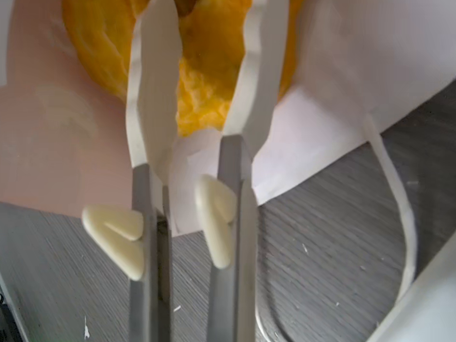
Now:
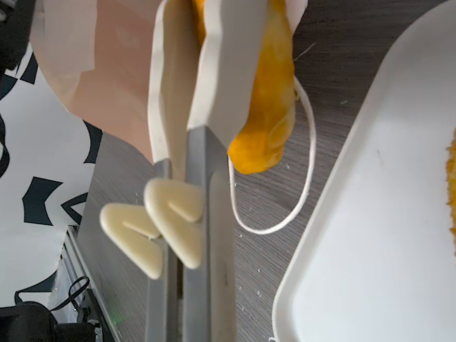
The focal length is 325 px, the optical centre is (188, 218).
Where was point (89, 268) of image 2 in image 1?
[2, 275]
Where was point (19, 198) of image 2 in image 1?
out of view
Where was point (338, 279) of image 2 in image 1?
out of view
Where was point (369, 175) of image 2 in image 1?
out of view
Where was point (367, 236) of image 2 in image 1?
out of view
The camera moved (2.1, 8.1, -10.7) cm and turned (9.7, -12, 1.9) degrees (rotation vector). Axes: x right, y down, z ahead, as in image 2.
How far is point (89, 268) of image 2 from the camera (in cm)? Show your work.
Same point in image 1: (2, 275)
Lens distortion: small
Corrected for the turn = (2, 275) rotated by (-9.7, 12, -1.9) degrees = (81, 331)
Disparity in y = 331 - 268 = 63 px
Pixels from centre = 331 - 218 = 113 px
Depth = (focal length * move down - pixels from centre * move ahead) / disparity = (325 * 8.1 - 113 * (-10.7)) / 63 = (2632.5 - (-1209.1)) / 63 = 3841.6 / 63 = 61.0 cm
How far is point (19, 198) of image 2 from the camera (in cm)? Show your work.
Same point in image 1: out of view, so can't triangulate
Depth by eye ~ 67.4 cm
